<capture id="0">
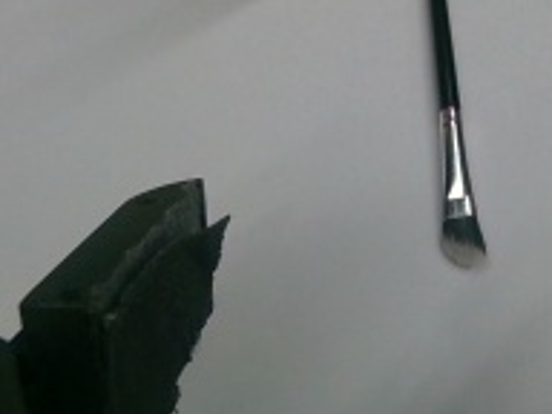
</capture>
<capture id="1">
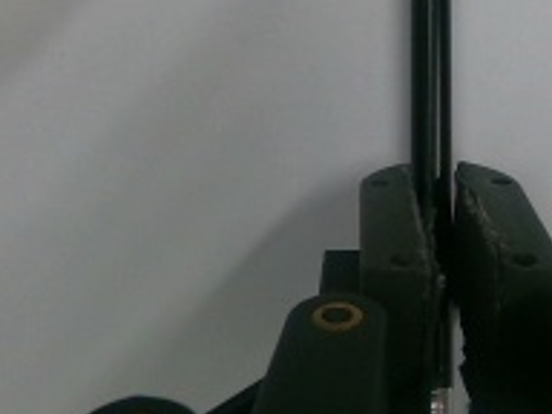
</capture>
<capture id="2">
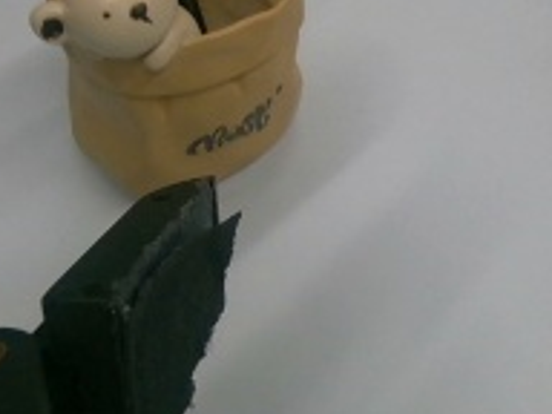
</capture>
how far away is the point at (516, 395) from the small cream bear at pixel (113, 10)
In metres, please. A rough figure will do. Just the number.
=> 0.17
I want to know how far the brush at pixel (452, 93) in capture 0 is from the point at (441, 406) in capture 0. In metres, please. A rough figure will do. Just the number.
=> 0.10
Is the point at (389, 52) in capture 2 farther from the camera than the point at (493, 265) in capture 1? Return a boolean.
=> true
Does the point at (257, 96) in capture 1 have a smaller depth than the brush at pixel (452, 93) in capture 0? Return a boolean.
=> true
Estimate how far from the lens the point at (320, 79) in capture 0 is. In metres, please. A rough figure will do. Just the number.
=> 0.22
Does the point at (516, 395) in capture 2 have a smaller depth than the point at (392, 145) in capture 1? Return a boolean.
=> false
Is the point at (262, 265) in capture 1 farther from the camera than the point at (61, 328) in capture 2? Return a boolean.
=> true
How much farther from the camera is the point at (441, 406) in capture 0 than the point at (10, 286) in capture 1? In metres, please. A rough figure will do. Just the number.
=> 0.03
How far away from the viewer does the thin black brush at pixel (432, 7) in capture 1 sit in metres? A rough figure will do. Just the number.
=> 0.11
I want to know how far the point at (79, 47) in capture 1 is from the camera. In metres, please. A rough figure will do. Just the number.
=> 0.12
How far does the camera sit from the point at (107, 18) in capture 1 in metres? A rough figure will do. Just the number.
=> 0.12
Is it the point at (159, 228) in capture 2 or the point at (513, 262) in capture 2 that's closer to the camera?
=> point at (159, 228) in capture 2
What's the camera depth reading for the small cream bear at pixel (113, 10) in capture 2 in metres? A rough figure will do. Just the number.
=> 0.16
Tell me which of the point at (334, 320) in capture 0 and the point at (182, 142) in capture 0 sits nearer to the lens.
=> point at (334, 320) in capture 0
